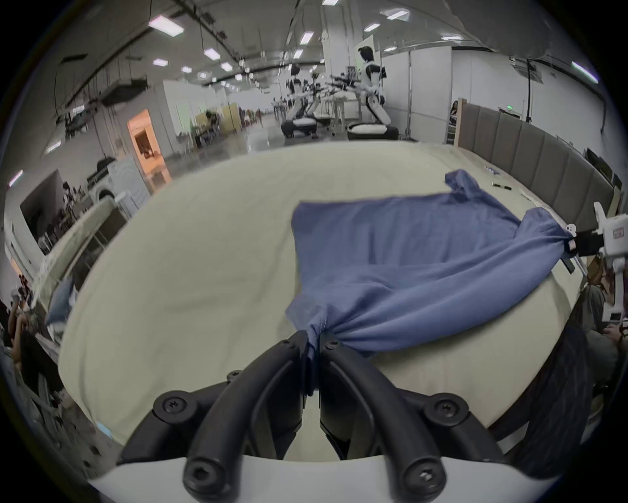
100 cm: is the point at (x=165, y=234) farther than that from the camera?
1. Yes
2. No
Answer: 2. No
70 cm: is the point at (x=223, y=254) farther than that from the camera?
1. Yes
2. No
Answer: 2. No
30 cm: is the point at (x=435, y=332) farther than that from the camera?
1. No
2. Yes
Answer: 1. No
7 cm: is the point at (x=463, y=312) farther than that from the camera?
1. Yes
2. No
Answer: 1. Yes
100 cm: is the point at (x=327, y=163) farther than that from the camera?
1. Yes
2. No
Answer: 2. No
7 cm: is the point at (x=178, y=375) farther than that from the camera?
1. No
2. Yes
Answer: 2. Yes
